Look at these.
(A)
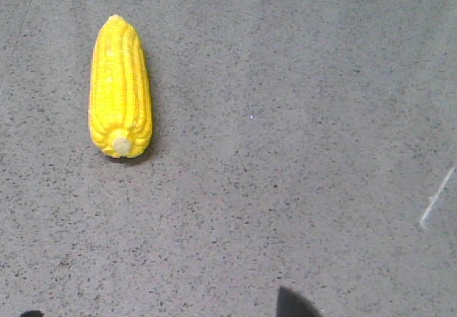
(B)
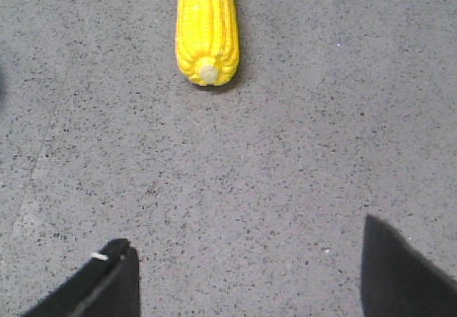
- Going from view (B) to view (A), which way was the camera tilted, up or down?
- up
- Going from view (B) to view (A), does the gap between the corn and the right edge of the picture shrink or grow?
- grow
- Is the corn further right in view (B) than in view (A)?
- yes
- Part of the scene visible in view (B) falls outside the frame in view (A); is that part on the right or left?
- left
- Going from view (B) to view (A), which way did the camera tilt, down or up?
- up
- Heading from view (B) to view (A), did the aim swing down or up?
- up
